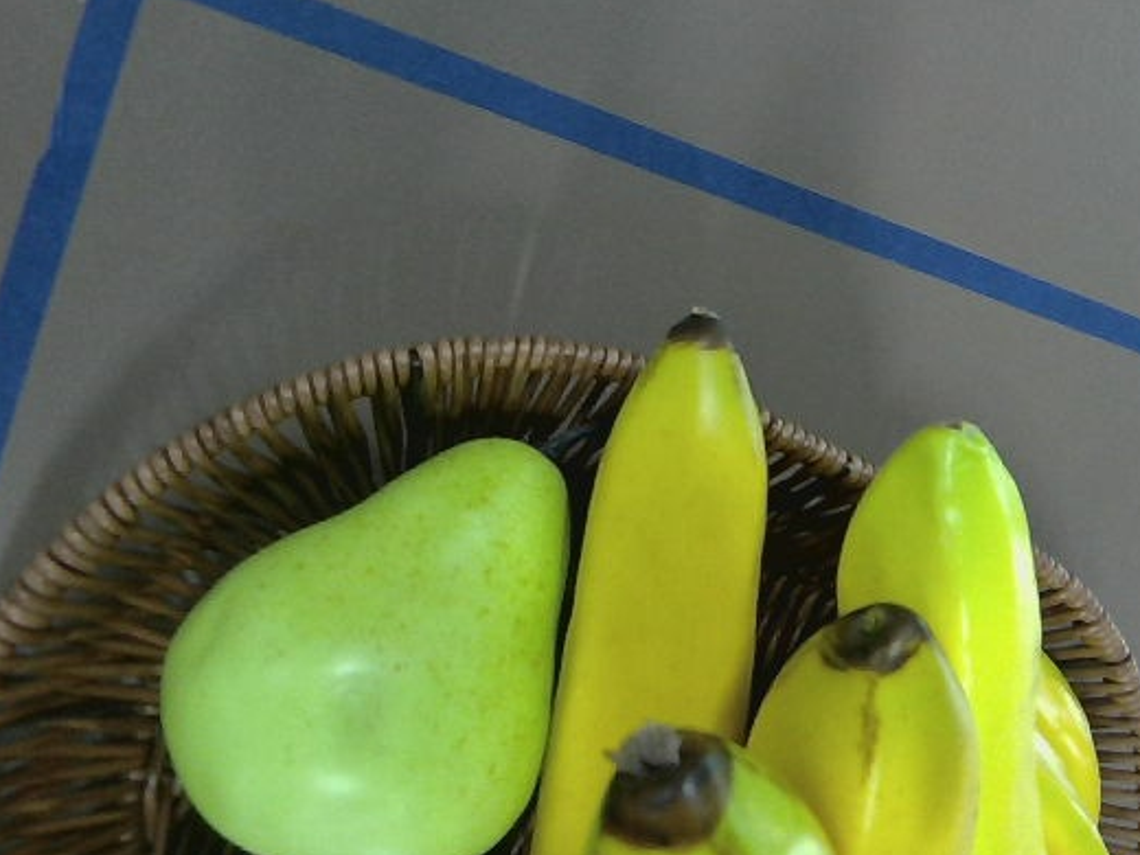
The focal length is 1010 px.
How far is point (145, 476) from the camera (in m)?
0.188
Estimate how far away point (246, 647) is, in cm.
17.5
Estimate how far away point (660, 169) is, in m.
0.255
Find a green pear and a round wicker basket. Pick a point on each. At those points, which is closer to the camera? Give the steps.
Green pear: pixel (360, 676), depth: about 17.6 cm
Round wicker basket: pixel (38, 768), depth: about 20.6 cm
Depths: 17.6 < 20.6
Closer: green pear
